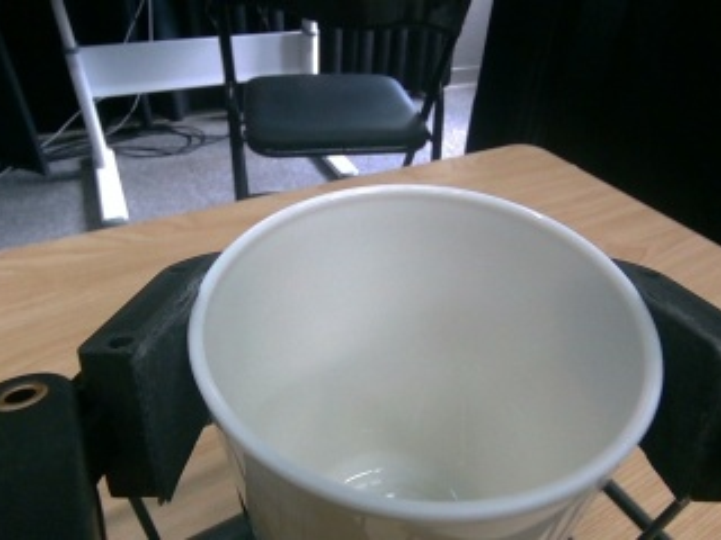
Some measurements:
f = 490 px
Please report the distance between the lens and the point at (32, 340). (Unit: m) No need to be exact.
0.27 meters
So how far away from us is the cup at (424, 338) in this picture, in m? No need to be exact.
0.12 meters
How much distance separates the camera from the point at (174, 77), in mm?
1580 millimeters
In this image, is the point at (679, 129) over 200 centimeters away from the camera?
no
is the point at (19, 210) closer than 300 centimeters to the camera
yes
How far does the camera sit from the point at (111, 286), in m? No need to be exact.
0.31 meters
